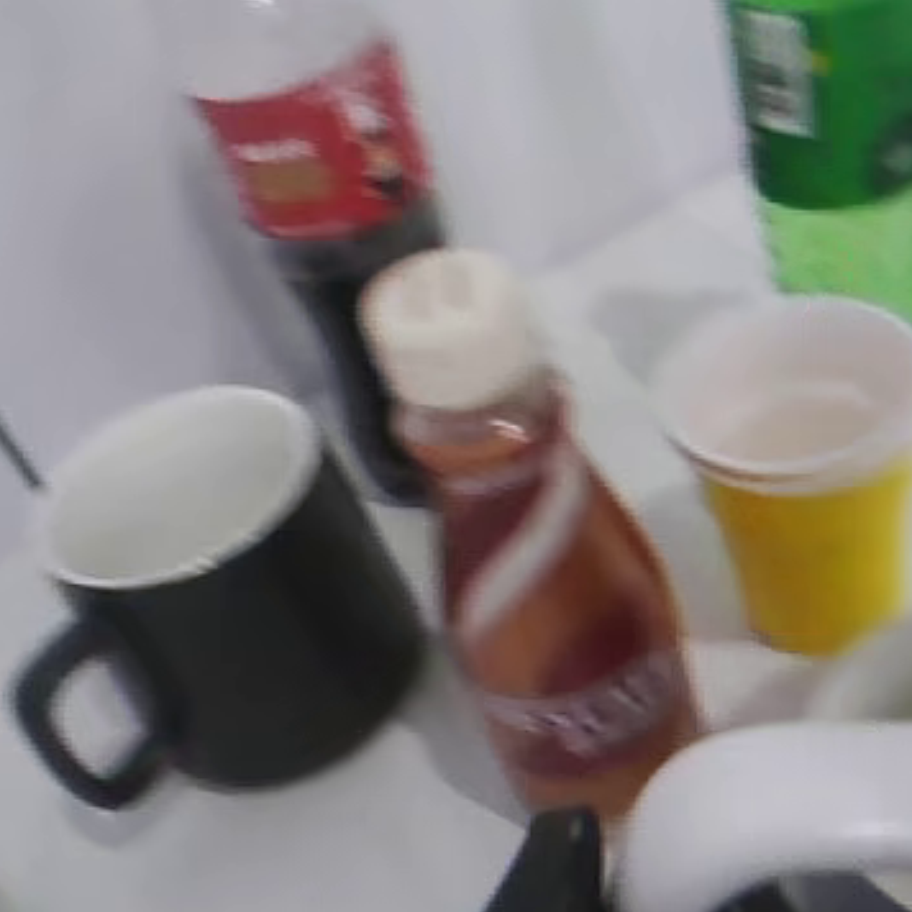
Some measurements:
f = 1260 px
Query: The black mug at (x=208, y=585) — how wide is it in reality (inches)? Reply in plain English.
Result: The black mug at (x=208, y=585) has a width of 4.1 in.
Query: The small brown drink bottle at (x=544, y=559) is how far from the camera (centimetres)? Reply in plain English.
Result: In this image, the depth of the small brown drink bottle at (x=544, y=559) is roughly 27.6 cm.
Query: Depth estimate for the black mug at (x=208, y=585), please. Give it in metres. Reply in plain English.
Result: Seen from the camera, the black mug at (x=208, y=585) lies at a depth of 0.324 m.
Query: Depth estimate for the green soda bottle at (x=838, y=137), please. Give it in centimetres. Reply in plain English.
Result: The green soda bottle at (x=838, y=137) sits 34.8 cm from the camera.
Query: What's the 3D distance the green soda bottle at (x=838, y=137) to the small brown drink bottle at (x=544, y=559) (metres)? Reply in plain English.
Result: A string stretched from the green soda bottle at (x=838, y=137) to the small brown drink bottle at (x=544, y=559) would measure 0.157 m.
